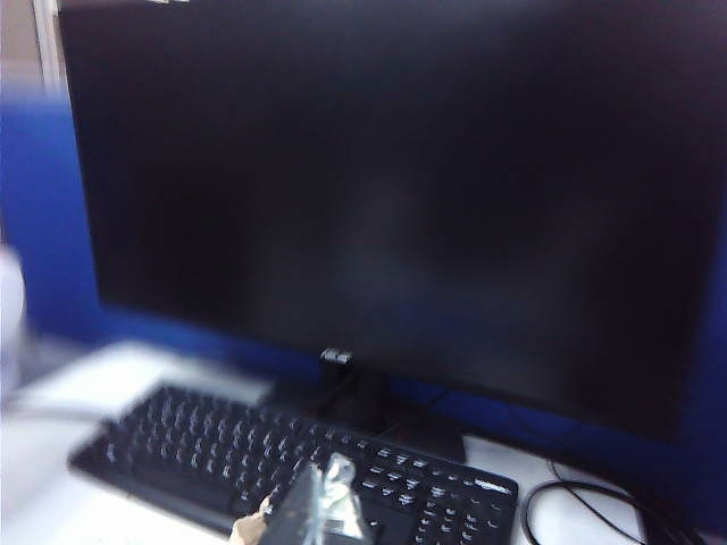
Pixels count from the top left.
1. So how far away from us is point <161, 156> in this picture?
52.8 cm
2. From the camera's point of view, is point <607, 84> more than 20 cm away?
yes
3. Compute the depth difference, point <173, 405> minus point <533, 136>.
21.5 cm
